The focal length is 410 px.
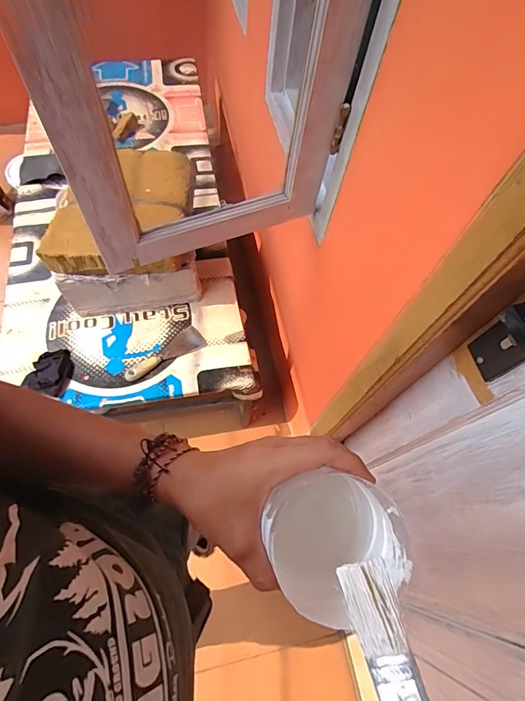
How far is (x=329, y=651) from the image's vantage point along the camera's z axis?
109.0cm

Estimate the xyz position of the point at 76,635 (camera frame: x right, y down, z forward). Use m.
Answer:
(-0.108, 0.163, 0.244)

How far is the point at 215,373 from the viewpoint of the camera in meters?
0.967

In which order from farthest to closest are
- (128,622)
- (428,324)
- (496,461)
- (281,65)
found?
1. (281,65)
2. (496,461)
3. (428,324)
4. (128,622)

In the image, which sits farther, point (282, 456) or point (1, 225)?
point (1, 225)

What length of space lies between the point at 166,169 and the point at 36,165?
1.862 feet

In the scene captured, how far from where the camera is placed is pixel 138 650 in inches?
10.89

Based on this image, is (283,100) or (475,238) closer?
(475,238)

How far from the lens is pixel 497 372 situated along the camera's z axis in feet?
1.594

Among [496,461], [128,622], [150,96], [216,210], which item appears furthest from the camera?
[150,96]

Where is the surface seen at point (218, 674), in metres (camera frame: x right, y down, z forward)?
(-0.112, 0.806, 1.077)

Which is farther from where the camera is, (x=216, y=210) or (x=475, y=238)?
(x=216, y=210)

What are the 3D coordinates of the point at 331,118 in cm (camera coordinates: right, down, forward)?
(10.1, -34.2, 57.4)

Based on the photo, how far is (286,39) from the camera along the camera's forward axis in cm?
85.1

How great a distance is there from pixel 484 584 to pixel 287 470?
0.503 meters

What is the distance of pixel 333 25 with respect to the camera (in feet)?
1.577

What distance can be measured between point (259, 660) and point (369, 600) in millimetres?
1098

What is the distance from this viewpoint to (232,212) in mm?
684

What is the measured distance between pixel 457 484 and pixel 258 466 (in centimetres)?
45.2

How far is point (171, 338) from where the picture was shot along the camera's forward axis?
1.002 meters

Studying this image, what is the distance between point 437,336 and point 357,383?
0.231 meters

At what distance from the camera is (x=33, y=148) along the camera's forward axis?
1.260 metres

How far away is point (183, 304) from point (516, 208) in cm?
82.2
